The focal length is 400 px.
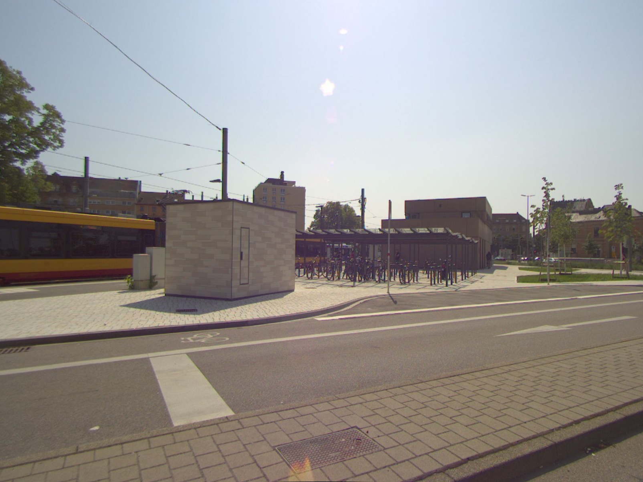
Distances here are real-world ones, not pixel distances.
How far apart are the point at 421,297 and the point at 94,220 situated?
1677 cm

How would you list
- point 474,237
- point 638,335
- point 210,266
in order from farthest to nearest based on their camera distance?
point 474,237, point 210,266, point 638,335

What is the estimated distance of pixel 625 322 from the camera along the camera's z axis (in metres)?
7.85

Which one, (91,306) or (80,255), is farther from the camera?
(80,255)

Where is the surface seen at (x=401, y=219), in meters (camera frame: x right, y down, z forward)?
(7.75, -2.00, 38.47)

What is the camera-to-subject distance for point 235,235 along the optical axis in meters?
11.8

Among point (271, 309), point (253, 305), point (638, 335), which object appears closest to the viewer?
point (638, 335)

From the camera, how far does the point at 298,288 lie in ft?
48.0

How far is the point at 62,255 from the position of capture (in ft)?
60.8

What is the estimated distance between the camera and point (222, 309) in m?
9.27

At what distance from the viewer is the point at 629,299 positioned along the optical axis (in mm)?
12039

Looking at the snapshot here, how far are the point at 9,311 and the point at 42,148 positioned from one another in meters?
44.5

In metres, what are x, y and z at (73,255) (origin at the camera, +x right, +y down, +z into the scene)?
(-11.86, 0.66, 18.97)

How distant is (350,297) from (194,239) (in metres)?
5.05

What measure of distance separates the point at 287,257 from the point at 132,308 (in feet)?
20.0

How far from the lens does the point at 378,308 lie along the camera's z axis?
32.7 ft

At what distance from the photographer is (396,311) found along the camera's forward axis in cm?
970

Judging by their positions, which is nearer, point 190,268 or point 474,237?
point 190,268

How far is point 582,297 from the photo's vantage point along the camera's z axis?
12.5 metres

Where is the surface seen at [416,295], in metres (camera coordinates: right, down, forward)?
(3.05, 1.67, 12.64)

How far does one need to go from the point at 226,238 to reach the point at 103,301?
11.6 ft

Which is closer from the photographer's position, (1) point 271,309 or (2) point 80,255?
(1) point 271,309

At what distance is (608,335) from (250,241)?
933 centimetres
